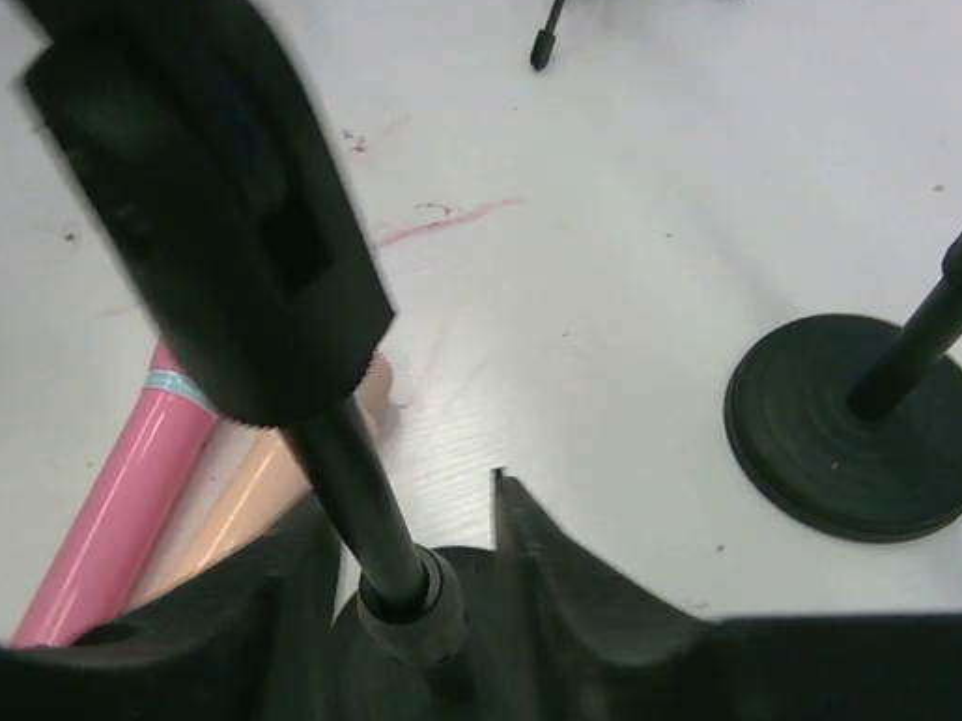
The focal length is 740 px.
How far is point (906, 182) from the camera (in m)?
0.400
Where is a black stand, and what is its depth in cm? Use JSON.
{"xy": [860, 430], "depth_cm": 31.1}
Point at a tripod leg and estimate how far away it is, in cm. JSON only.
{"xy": [544, 43], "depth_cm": 46.0}
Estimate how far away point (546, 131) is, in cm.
44.2
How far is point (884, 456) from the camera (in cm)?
30.5
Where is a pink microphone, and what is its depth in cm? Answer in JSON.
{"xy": [88, 585], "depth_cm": 29.1}
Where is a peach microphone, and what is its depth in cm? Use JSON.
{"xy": [266, 486], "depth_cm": 30.1}
